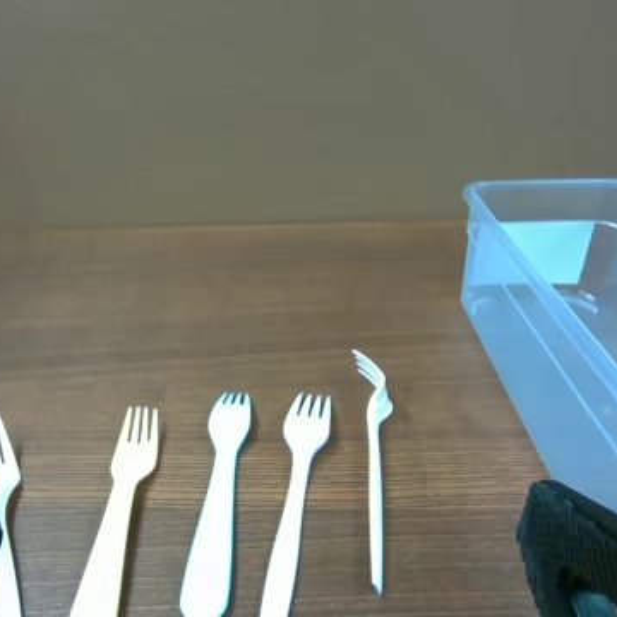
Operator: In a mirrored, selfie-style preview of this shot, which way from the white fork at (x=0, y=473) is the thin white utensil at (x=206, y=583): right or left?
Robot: left
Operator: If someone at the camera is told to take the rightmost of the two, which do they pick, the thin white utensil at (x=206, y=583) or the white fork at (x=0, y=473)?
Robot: the thin white utensil
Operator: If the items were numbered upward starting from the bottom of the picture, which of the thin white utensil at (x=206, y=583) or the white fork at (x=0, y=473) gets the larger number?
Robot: the white fork
